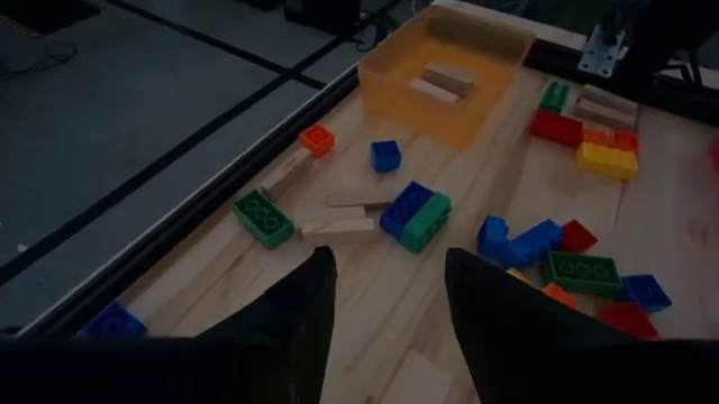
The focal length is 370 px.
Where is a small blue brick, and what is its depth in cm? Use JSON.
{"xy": [385, 155], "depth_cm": 43.8}
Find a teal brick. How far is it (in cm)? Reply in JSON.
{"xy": [428, 220], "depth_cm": 36.7}
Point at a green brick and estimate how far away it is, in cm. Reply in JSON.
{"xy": [258, 213], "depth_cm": 38.0}
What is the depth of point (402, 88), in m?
0.47
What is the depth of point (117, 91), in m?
1.91
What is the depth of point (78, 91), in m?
1.89
